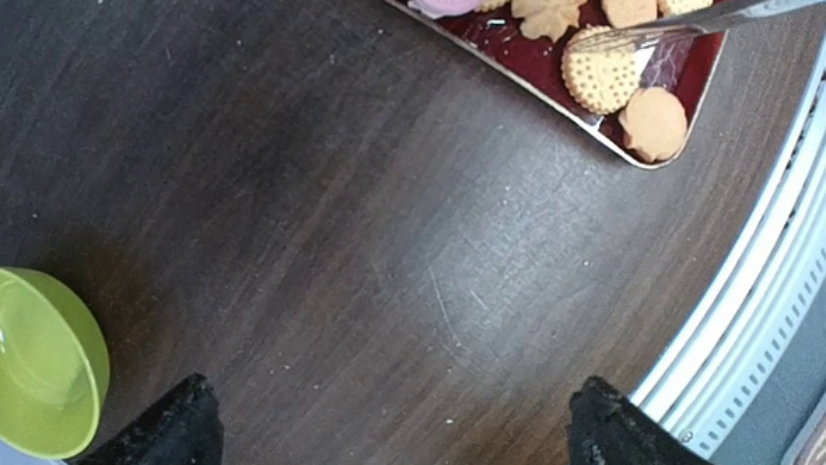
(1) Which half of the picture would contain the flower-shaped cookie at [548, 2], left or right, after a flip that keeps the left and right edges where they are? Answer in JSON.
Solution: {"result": "right"}
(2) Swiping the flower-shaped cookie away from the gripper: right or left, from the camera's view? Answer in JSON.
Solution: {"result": "right"}
